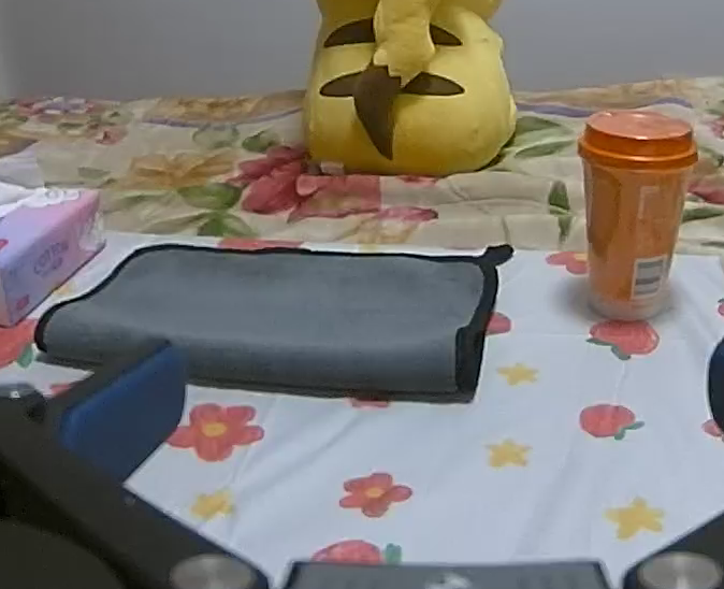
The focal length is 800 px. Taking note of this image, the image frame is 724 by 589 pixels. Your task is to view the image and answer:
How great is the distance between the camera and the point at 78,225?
65.4cm

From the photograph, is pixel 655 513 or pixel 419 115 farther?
pixel 419 115

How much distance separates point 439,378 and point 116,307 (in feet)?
0.812

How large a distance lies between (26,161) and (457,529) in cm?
49.9

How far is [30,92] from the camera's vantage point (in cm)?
206.7

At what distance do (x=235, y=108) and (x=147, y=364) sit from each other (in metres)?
1.094

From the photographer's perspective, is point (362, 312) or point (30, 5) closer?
point (362, 312)

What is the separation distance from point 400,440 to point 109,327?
8.41 inches

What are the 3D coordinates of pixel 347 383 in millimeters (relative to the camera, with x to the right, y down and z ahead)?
(-9, 54, 483)

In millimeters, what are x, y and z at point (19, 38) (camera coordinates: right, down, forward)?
(-975, -672, 1998)

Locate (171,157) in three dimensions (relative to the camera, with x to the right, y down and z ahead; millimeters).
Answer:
(-251, -172, 1008)

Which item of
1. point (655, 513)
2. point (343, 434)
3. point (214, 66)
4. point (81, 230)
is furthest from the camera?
point (214, 66)

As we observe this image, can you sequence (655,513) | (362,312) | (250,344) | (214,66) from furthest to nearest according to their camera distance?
(214,66)
(362,312)
(250,344)
(655,513)

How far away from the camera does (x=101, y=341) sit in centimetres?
51.6

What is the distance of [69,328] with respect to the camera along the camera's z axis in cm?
52.2

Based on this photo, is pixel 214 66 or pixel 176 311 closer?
pixel 176 311

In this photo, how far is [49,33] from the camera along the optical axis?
6.476 ft

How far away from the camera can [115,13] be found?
191.2 centimetres

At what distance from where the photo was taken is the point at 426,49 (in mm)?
796

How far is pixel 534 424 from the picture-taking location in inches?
17.56

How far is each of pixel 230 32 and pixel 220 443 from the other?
162.7 centimetres

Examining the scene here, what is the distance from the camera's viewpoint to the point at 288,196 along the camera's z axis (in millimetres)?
833

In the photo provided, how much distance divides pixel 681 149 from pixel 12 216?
0.510 meters
